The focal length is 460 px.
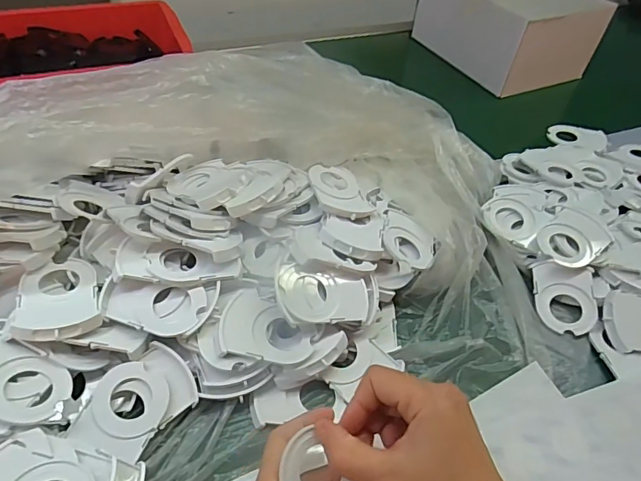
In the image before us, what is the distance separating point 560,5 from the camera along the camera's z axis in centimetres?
77.8

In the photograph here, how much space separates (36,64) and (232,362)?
0.523m

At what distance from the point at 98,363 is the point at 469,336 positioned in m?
0.306

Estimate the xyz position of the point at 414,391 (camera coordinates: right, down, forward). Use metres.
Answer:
(0.055, 0.088, 0.268)

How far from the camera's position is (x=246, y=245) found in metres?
0.421

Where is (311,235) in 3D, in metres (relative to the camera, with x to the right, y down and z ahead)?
(-0.009, -0.003, 0.420)

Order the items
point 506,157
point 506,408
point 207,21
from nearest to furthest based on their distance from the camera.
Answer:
point 506,408, point 506,157, point 207,21

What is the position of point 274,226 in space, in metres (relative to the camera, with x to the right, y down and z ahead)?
(-0.042, -0.012, 0.420)

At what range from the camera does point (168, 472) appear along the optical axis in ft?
1.055

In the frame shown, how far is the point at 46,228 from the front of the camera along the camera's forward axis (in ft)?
1.267

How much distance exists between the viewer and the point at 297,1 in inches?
44.06

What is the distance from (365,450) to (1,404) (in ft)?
0.796

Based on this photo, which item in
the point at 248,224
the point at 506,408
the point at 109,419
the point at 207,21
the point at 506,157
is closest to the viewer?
the point at 109,419

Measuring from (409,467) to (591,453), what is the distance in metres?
0.193

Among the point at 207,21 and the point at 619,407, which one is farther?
the point at 207,21

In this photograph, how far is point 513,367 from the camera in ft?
1.302

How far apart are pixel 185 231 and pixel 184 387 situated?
0.126 m

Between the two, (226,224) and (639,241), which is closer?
(226,224)

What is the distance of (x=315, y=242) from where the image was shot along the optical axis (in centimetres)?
41.6

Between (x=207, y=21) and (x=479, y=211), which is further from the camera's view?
(x=207, y=21)

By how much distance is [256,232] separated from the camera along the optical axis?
16.82 inches

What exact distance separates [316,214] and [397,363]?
0.155 meters

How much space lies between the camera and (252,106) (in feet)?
1.242
